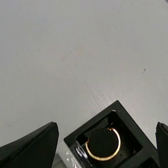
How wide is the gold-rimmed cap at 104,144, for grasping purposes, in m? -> 0.041 metres.
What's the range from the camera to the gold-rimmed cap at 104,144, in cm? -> 26.1 centimetres.
